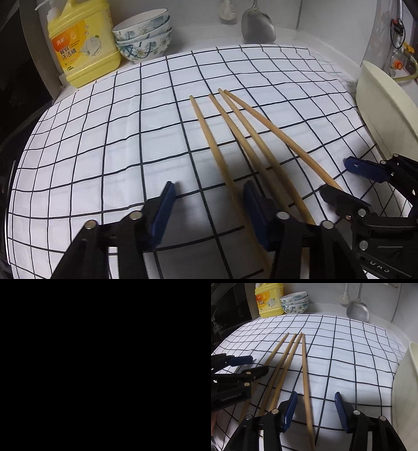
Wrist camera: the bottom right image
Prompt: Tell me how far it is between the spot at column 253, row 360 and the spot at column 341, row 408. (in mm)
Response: About 192 mm

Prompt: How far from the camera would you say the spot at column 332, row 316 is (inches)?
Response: About 10.9 in

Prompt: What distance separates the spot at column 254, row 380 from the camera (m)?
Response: About 0.137 m

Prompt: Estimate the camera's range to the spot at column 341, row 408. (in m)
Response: About 0.082 m

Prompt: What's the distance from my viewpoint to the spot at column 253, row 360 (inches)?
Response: About 6.7 in

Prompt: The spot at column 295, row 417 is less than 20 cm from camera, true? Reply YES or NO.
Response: YES

